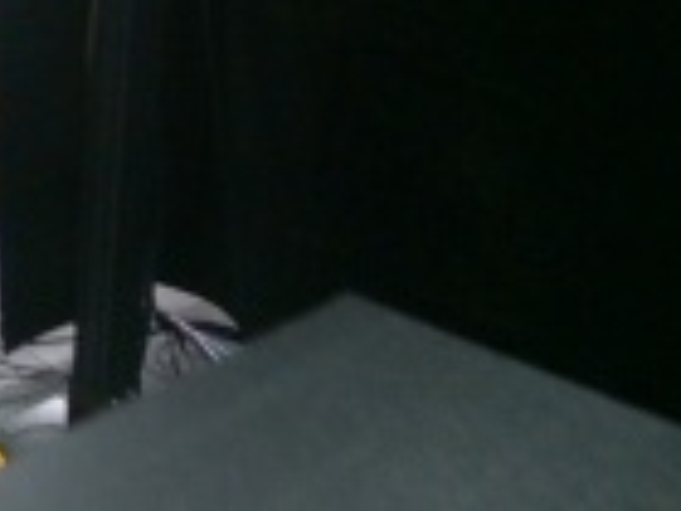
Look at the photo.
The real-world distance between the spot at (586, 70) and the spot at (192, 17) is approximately 0.61 meters.
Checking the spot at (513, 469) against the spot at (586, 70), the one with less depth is the spot at (513, 469).
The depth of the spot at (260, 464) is 0.39 meters.
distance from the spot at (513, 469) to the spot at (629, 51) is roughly 0.91 meters
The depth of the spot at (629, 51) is 1.24 meters.
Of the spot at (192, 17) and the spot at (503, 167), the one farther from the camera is the spot at (192, 17).
